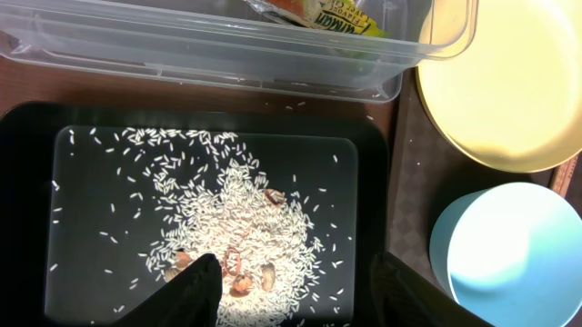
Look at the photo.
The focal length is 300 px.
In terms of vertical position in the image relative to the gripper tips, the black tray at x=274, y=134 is further up.
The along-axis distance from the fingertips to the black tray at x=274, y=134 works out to 16.5 cm.
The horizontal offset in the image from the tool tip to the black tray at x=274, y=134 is 1.6 cm to the left.
